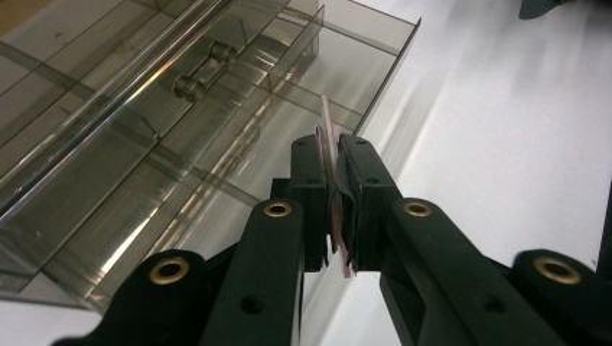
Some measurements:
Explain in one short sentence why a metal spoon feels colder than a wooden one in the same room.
Metal conducts heat away from your hand faster than wood does.
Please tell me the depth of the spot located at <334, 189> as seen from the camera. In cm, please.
Looks like 9.2 centimeters.
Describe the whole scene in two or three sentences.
A black two-fingered gripper with brass-coloured fittings holds something thin, flat and pinkish between its fingertips. Behind it, a clear, smoky-tinted plastic organizer with divided compartments sits on a white surface.
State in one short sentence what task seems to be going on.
The gripper seems to be moving thin, flat items into or out of a clear plastic organizer.
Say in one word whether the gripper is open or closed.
Closed
